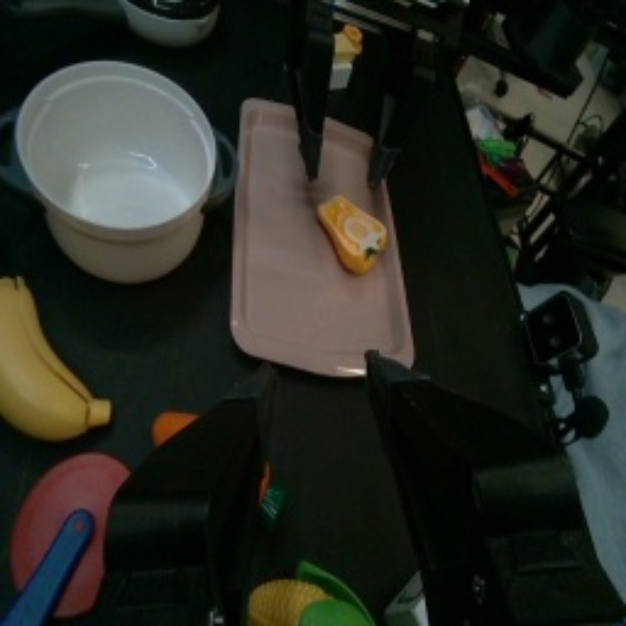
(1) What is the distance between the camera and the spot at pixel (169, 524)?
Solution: 0.068 m
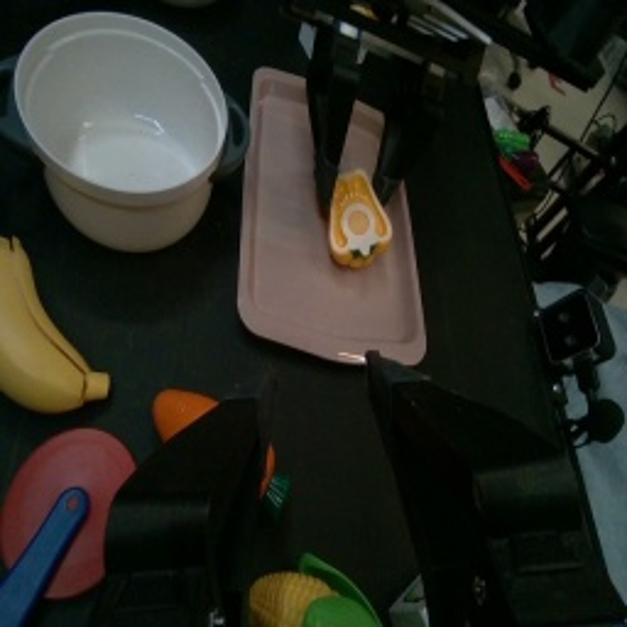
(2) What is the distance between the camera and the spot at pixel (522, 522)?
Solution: 0.071 m
